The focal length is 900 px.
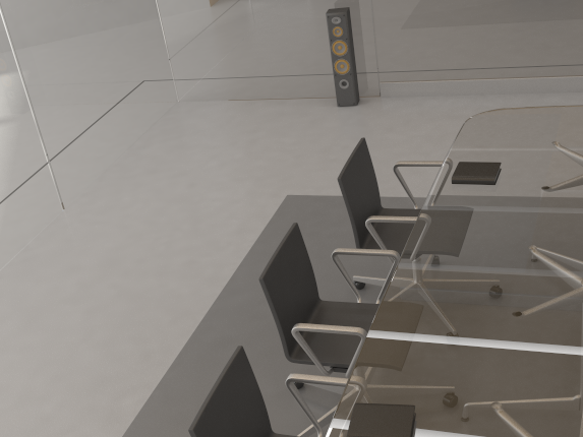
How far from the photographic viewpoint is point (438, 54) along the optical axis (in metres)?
6.60

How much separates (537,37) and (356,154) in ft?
8.86

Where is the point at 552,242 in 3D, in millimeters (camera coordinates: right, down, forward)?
(966, 91, 3410)

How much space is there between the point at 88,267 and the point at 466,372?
301 centimetres

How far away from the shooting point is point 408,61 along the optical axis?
6.70 metres

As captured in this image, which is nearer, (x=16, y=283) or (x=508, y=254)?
(x=508, y=254)

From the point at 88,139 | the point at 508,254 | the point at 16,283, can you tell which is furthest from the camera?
the point at 88,139

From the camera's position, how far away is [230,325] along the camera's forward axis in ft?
14.8

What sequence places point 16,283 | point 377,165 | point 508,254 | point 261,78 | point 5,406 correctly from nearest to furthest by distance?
point 508,254, point 5,406, point 16,283, point 377,165, point 261,78

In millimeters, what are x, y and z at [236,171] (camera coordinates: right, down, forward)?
(-374, -319, 6136)

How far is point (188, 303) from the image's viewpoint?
4757mm

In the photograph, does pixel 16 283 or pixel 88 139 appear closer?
pixel 16 283

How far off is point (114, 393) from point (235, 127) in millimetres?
3091

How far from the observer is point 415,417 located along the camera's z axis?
2.67m

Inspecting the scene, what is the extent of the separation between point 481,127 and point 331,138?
2.07m

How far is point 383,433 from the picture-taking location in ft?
8.46

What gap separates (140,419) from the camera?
3.95 meters

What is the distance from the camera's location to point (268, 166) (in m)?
6.13

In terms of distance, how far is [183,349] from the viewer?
14.4 feet

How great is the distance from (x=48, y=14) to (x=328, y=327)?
3500 millimetres

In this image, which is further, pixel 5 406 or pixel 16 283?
pixel 16 283

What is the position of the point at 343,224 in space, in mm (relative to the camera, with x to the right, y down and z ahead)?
(299, 34, 5261)

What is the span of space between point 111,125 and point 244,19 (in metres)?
1.33
